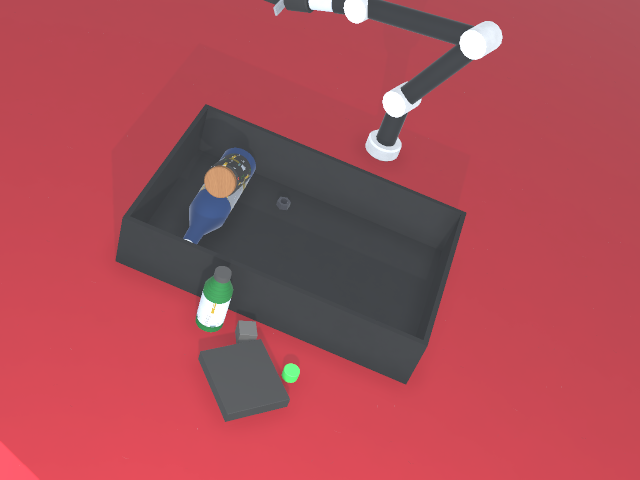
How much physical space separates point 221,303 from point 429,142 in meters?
0.859

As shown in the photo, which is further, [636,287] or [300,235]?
[636,287]

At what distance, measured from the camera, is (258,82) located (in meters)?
2.308

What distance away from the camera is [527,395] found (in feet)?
6.014

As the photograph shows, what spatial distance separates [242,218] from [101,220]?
289 mm

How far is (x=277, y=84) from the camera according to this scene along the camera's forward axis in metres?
2.323

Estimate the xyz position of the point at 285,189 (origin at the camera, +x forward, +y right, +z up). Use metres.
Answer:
(2.058, -0.076, 0.111)

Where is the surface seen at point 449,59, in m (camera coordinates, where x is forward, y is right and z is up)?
(1.986, 0.274, 0.381)

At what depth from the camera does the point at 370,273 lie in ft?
6.389

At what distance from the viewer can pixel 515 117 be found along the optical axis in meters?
2.502

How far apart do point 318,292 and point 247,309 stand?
17.0 centimetres

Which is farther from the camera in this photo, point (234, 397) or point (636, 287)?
point (636, 287)

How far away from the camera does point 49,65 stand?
2143 mm

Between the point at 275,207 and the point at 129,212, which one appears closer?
the point at 129,212

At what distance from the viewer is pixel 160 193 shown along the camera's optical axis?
74.20 inches

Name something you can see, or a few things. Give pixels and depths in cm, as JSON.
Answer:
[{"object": "jar", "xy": [227, 175], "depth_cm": 178.8}, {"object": "cube", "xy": [246, 331], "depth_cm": 171.6}]

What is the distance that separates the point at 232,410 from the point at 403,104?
846mm

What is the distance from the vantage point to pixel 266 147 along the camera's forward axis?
6.611 feet
